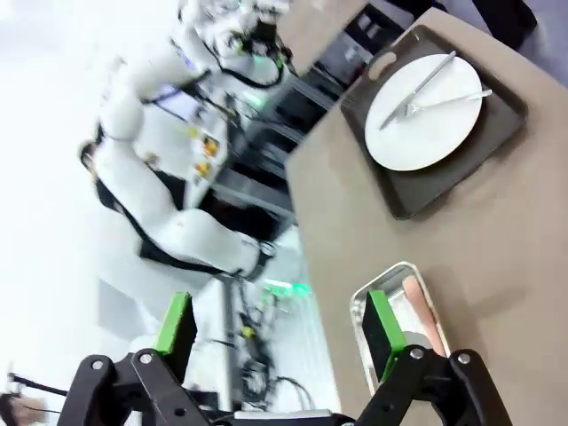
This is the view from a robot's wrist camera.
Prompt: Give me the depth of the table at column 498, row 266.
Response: Roughly 0.35 m.

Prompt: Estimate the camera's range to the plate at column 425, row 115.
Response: Estimated at 0.52 m.

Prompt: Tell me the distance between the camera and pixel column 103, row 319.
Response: Approximately 2.14 m.

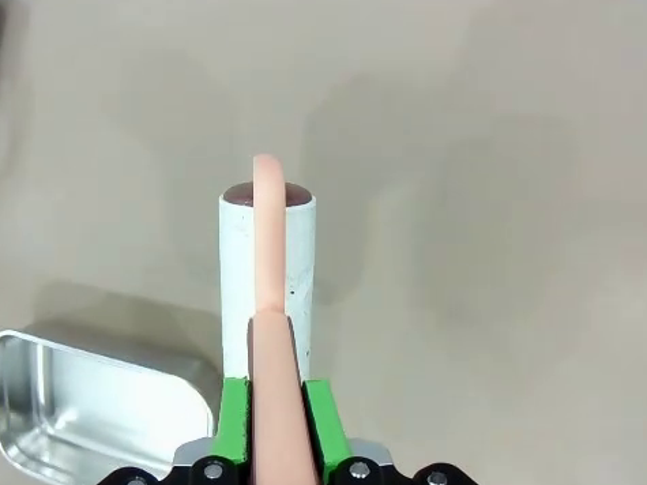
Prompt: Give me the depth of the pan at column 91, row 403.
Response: Roughly 0.36 m.

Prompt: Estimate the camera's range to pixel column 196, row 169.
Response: Estimated at 0.33 m.

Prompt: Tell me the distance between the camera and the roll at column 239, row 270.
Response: Approximately 0.20 m.

